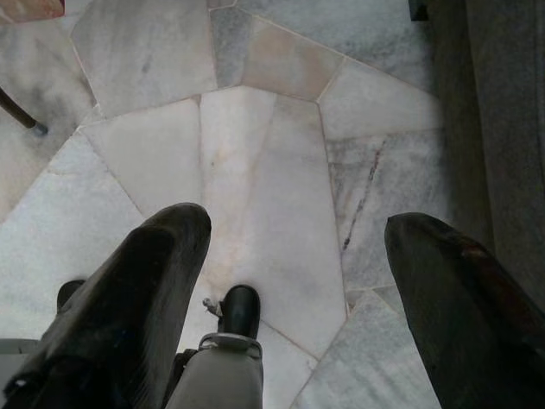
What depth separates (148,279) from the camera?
6.2 centimetres

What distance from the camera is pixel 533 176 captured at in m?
0.361

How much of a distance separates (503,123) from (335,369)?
48.8 centimetres

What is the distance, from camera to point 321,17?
712 mm

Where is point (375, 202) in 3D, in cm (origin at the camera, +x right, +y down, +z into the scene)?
(19.9, -0.3, 67.2)

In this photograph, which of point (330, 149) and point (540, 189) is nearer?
point (540, 189)

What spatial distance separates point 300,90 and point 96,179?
43.7cm

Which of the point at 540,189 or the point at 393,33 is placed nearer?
the point at 540,189

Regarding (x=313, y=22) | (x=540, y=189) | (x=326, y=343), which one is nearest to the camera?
(x=540, y=189)

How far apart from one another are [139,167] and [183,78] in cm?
20.1

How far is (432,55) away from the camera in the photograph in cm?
70.5

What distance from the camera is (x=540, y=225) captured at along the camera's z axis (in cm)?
35.3

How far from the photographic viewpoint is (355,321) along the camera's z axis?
2.117 ft

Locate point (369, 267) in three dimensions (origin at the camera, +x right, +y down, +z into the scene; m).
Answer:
(0.183, 0.121, 0.656)

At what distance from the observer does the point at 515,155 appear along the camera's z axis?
1.265 ft

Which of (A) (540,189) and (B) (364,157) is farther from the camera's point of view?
(B) (364,157)

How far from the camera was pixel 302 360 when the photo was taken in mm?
640

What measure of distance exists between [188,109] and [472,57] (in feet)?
1.612

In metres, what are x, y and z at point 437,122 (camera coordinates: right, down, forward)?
(0.330, -0.165, 0.691)

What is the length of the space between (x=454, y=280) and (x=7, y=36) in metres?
0.930

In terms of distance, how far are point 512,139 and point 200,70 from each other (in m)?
0.554

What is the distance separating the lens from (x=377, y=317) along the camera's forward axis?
0.646m

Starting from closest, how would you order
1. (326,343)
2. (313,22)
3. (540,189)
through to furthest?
1. (540,189)
2. (326,343)
3. (313,22)
